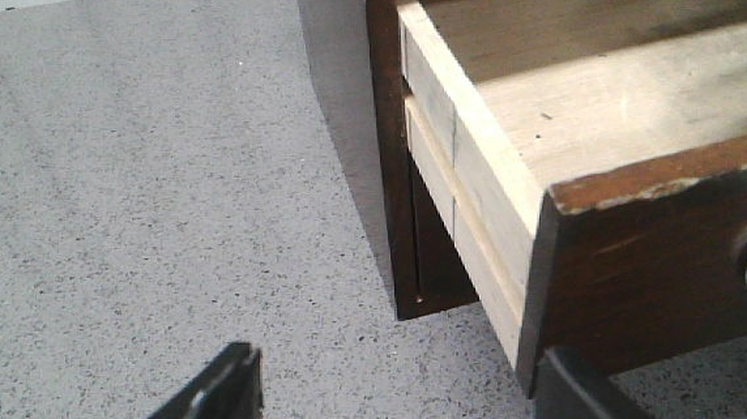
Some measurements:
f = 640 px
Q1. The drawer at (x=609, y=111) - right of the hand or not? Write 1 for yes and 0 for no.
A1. 1

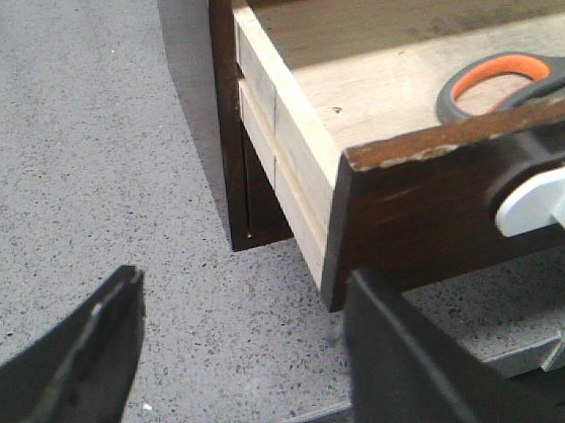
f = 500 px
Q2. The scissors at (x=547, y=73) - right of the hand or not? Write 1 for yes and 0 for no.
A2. 1

